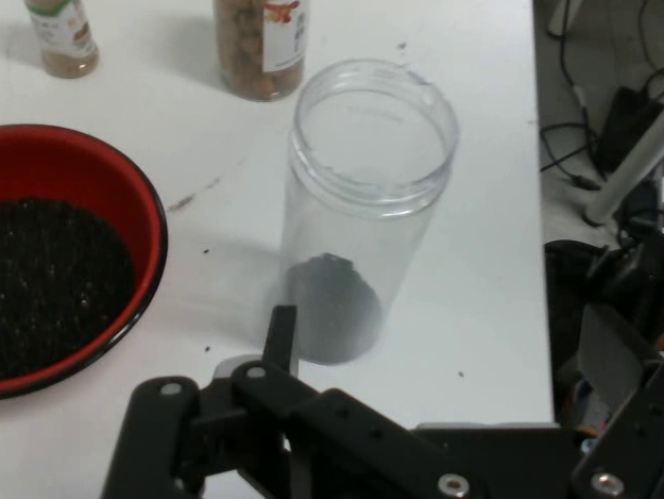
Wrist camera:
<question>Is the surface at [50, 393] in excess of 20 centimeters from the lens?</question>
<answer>Yes</answer>
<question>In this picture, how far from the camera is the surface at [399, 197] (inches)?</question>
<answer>Looks like 9.1 inches.</answer>
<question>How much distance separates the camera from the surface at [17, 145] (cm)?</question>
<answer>Close to 36.5 centimeters.</answer>
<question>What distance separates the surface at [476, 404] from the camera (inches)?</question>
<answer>Estimated at 14.7 inches.</answer>
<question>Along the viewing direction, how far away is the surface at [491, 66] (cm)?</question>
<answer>That's 51.2 centimeters.</answer>
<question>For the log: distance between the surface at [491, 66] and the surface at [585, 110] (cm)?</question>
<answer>Estimated: 81.7 centimeters.</answer>
